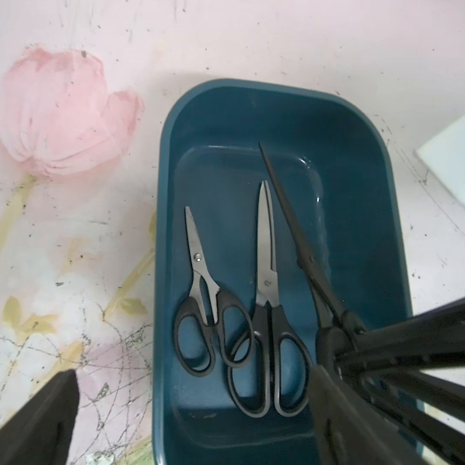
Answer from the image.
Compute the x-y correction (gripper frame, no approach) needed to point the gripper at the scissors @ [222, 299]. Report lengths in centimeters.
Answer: Right by 2.2 centimetres / down by 6.0 centimetres.
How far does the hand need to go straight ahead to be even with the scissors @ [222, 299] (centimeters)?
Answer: 11.1 centimetres.
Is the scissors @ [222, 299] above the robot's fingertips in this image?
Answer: Yes.
